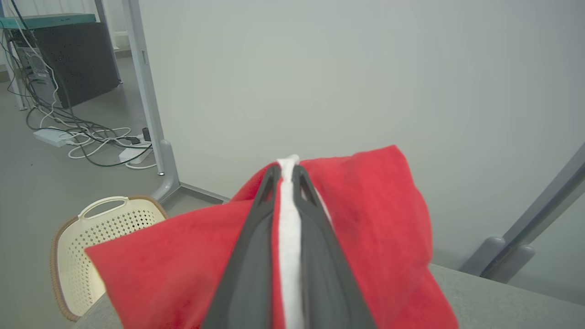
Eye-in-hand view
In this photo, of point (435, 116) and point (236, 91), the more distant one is point (236, 91).
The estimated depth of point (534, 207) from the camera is 46 centimetres.
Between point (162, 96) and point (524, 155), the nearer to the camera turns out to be point (524, 155).
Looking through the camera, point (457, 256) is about 58 centimetres away.
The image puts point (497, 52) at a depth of 36 centimetres.
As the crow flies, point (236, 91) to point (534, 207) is 72 centimetres.
